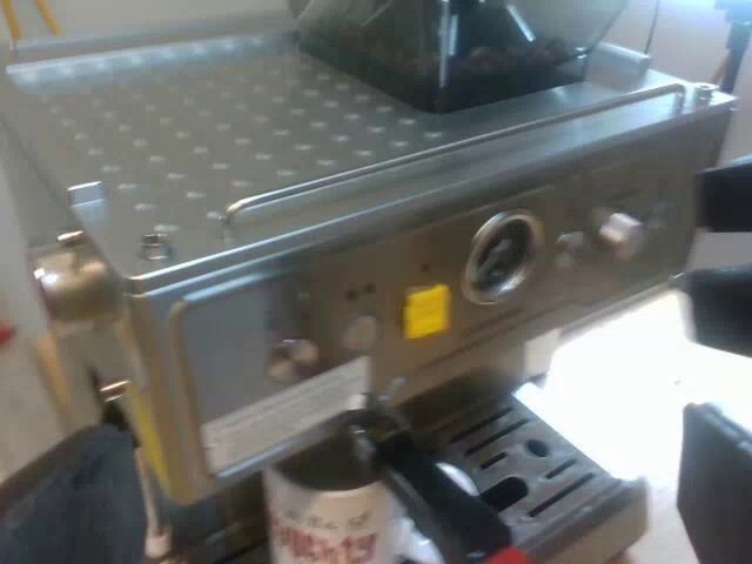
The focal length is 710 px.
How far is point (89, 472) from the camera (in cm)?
10.5
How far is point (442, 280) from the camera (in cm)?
28.1
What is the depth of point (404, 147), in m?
0.287
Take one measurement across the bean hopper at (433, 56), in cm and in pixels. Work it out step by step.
Physical span ≈ 14.0 cm
Opposite edges: (315, 56), (586, 56)
Span in the image = 586 - 315 = 271 px
